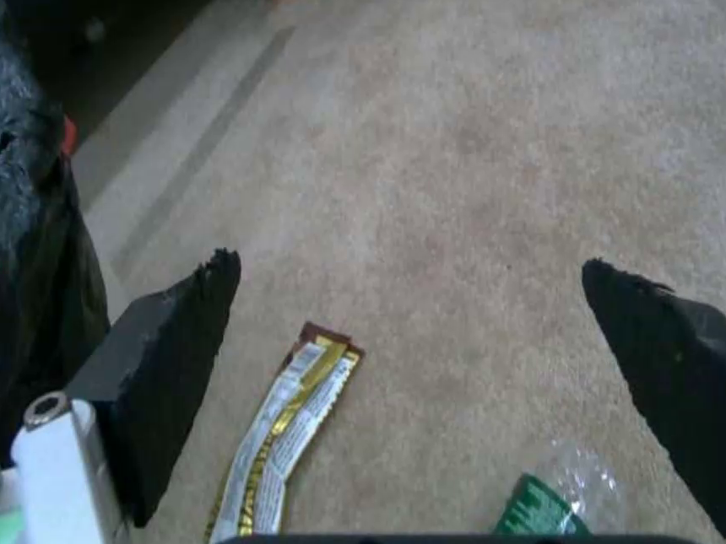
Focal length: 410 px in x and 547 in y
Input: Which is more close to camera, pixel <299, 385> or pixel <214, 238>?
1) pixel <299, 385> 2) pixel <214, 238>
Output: 1) pixel <299, 385>
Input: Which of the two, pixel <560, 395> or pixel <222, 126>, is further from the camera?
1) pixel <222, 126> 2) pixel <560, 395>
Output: 1) pixel <222, 126>
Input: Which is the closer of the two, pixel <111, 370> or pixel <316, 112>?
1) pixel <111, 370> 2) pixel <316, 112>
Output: 1) pixel <111, 370>
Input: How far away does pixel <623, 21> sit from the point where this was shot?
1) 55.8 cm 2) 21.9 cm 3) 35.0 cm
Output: 1) 55.8 cm
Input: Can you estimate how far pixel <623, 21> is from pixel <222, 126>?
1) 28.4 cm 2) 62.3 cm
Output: 2) 62.3 cm
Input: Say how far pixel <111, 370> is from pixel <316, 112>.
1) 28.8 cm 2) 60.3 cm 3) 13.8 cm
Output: 2) 60.3 cm
